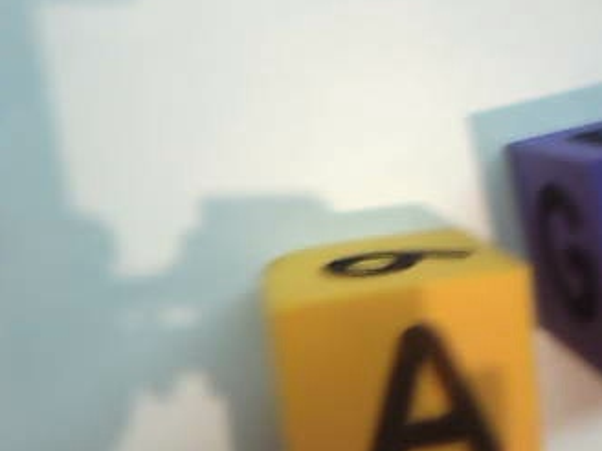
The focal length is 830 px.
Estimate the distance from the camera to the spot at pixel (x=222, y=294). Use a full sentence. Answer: The spot at pixel (x=222, y=294) has a depth from the camera of 199 mm.
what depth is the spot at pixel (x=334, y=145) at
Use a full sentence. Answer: Along the camera's viewing axis, the spot at pixel (x=334, y=145) is 194 mm out.
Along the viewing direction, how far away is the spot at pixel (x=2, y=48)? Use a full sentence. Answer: The spot at pixel (x=2, y=48) lies at roughly 185 mm from the camera.
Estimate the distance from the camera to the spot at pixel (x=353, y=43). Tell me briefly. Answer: The depth of the spot at pixel (x=353, y=43) is 189 mm.
